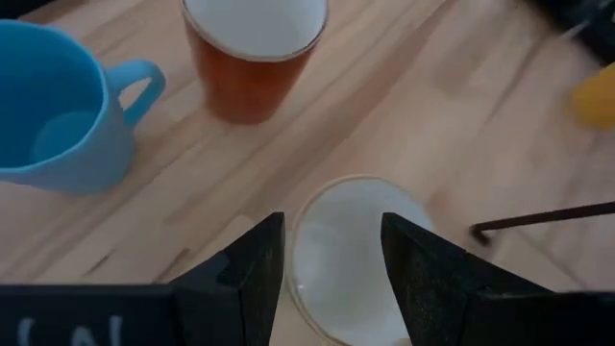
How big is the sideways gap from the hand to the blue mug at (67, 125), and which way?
left: 21 centimeters
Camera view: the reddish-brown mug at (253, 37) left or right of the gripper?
left
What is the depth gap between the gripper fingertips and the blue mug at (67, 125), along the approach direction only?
around 15 centimeters
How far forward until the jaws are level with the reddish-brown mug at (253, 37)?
around 11 centimeters
